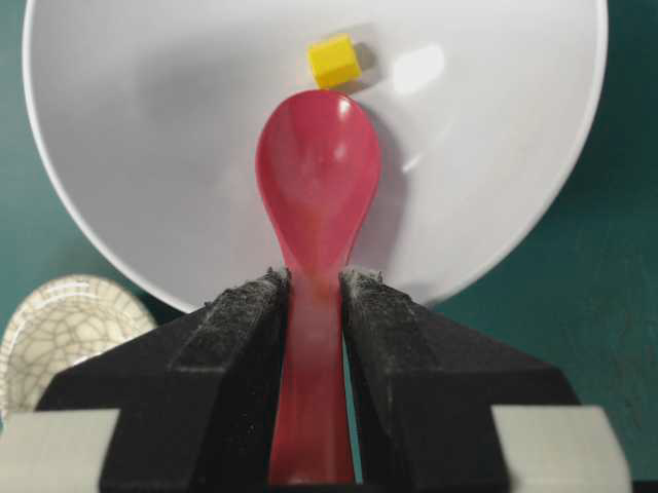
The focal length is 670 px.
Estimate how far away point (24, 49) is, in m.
0.183
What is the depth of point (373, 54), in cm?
22.0
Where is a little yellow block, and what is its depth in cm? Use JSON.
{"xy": [335, 62], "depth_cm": 21.1}
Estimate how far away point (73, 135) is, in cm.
18.7
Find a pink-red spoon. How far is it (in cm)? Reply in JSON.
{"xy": [316, 195], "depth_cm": 18.9}
